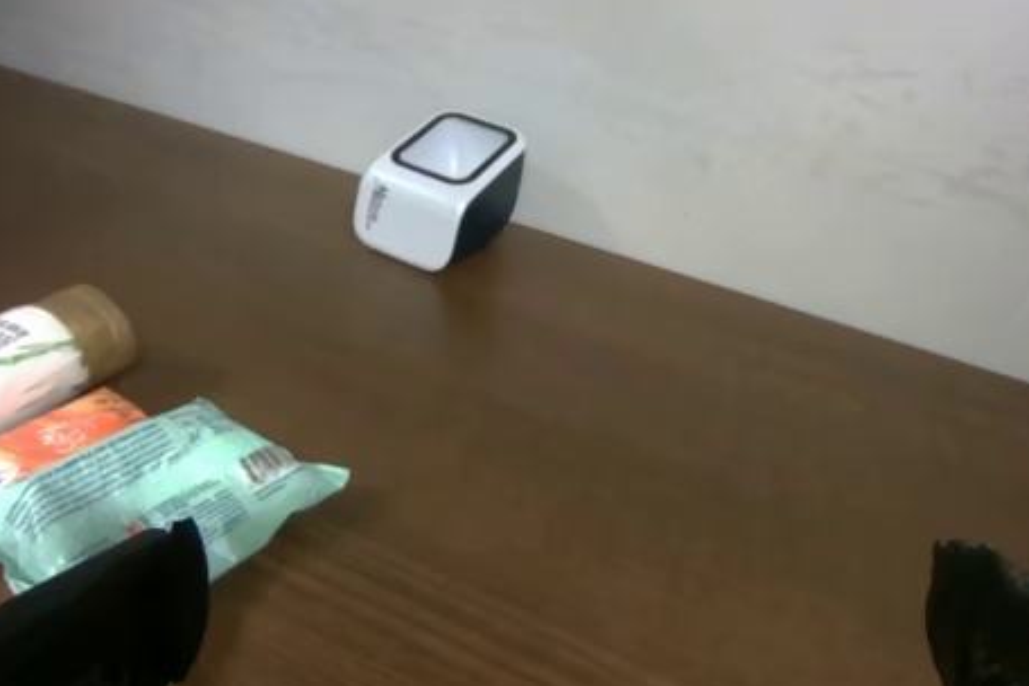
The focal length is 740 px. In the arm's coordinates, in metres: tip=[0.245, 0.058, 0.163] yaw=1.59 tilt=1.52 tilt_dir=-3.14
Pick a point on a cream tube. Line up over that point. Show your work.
Cream tube: pixel (7, 368)
Going straight down, the gripper lands: below the picture
Gap right in the picture ≈ -0.207 m
Gap up in the picture ≈ 0.188 m
Picture right, in the arm's axes = (cos(yaw), sin(yaw)) = (cos(1.59), sin(1.59)) = (-0.019, 1.000)
Picture up, in the arm's axes = (-sin(yaw), cos(yaw)) = (-1.000, -0.019)
Move = gap right × picture right + gap up × picture up = -0.207 × (-0.019, 1.000) + 0.188 × (-1.000, -0.019) = (-0.184, -0.211) m
Target = tip + move = (0.245, 0.058) + (-0.184, -0.211) = (0.061, -0.153) m
Length of the move = √((-0.184)² + (-0.211)²) = 0.280 m
Lined up before the move (within 0.02 m)? 0.280 ≥ 0.02, so no
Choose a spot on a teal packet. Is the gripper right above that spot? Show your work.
Teal packet: pixel (183, 465)
Going straight down, the gripper lands: below the picture
Gap right in the picture ≈ -0.120 m
Gap up in the picture ≈ 0.152 m
Picture right, in the arm's axes = (cos(yaw), sin(yaw)) = (cos(1.59), sin(1.59)) = (-0.019, 1.000)
Picture up, in the arm's axes = (-sin(yaw), cos(yaw)) = (-1.000, -0.019)
Move = gap right × picture right + gap up × picture up = -0.120 × (-0.019, 1.000) + 0.152 × (-1.000, -0.019) = (-0.150, -0.123) m
Target = tip + move = (0.245, 0.058) + (-0.150, -0.123) = (0.095, -0.065) m
Length of the move = √((-0.150)² + (-0.123)²) = 0.194 m
Lined up (within 0.02 m)? 0.194 ≥ 0.02, so no
